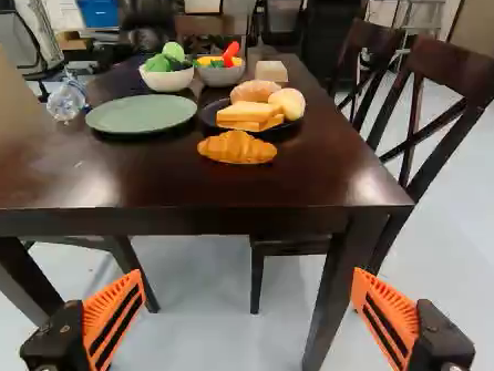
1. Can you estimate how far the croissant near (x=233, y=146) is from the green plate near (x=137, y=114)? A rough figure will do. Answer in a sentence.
The real-world distance between the green plate near (x=137, y=114) and the croissant near (x=233, y=146) is approximately 32 cm.
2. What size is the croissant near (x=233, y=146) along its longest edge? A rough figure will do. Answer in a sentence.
Taking its longest dimension, the croissant near (x=233, y=146) measures about 14 cm.
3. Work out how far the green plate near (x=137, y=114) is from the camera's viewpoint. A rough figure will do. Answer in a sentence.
In this image, the depth of the green plate near (x=137, y=114) is roughly 63 cm.
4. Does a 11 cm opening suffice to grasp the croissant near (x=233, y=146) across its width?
Yes.
